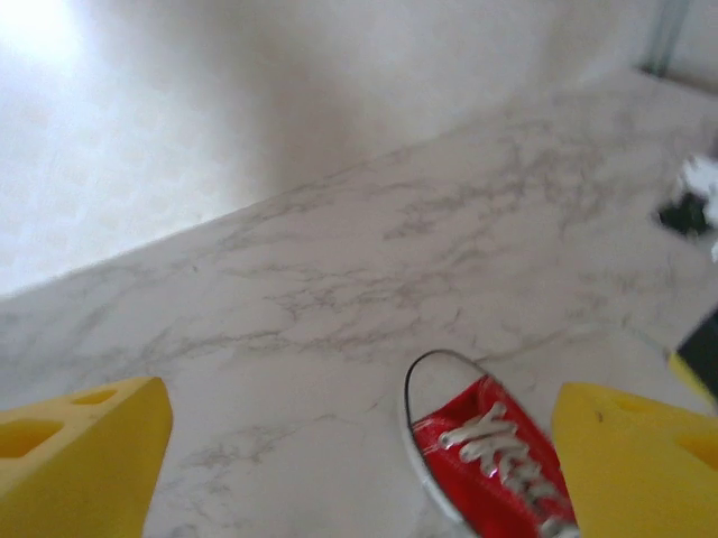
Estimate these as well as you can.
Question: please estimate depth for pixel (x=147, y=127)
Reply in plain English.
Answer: Pixel (x=147, y=127) has a depth from the camera of 0.501 m.

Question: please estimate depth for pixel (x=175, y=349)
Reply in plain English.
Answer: Pixel (x=175, y=349) has a depth from the camera of 0.449 m.

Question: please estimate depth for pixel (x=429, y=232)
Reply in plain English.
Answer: Pixel (x=429, y=232) has a depth from the camera of 0.520 m.

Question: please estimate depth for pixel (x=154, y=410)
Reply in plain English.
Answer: Pixel (x=154, y=410) has a depth from the camera of 0.089 m.

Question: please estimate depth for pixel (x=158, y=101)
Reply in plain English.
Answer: Pixel (x=158, y=101) has a depth from the camera of 0.489 m.

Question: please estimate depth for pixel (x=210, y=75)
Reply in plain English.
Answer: Pixel (x=210, y=75) has a depth from the camera of 0.495 m.

